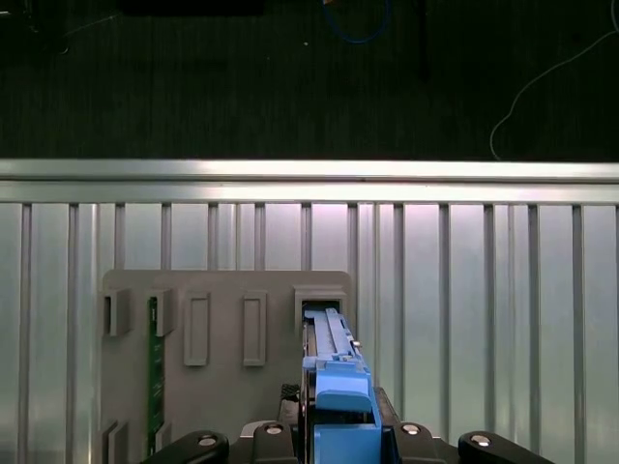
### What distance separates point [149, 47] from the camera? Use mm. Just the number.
1152

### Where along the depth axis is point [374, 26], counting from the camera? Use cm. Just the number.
116.9

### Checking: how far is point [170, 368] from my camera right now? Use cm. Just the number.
31.3

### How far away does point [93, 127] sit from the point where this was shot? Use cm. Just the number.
114.3

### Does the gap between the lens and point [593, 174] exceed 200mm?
yep

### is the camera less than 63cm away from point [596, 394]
yep

